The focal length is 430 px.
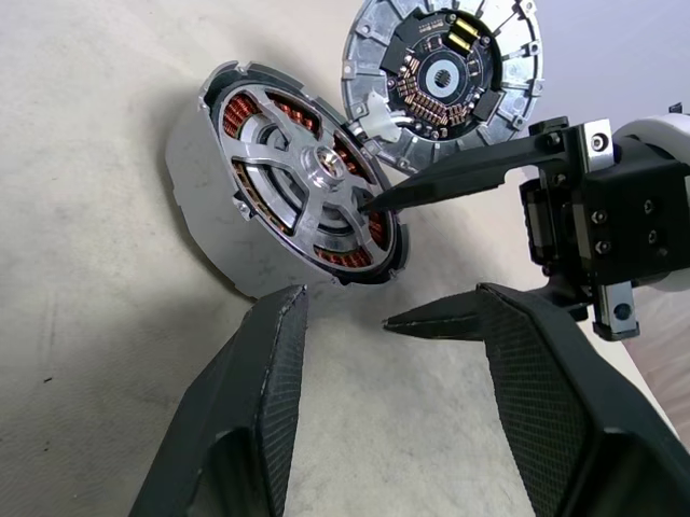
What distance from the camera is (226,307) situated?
138mm

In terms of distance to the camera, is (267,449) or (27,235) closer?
(267,449)

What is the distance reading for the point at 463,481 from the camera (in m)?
0.181

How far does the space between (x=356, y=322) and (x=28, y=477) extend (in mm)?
121

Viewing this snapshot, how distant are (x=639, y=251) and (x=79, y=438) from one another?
0.174 metres

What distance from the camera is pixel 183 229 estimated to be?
14.1 centimetres

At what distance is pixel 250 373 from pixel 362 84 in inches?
5.87

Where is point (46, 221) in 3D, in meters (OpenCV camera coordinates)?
(-0.079, -0.010, 0.111)

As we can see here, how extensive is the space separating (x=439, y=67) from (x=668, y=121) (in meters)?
0.088

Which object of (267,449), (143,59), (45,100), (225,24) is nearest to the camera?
(267,449)

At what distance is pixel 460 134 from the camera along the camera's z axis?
182 mm

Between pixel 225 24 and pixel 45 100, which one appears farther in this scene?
pixel 225 24

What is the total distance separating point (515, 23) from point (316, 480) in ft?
0.599

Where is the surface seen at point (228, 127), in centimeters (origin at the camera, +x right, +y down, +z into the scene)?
(-3.9, -4.5, 14.2)

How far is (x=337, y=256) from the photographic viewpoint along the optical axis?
0.154 meters

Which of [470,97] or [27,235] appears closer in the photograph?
[27,235]

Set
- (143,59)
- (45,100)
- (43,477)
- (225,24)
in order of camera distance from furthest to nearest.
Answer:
(225,24)
(143,59)
(45,100)
(43,477)

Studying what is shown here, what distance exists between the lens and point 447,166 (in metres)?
0.158

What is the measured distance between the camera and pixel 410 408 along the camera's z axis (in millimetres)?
179

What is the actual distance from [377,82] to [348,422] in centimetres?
13.7

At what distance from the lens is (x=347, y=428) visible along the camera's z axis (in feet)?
0.496

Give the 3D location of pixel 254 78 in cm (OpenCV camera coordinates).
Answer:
(-3.5, -7.1, 16.4)

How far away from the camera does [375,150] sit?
186mm
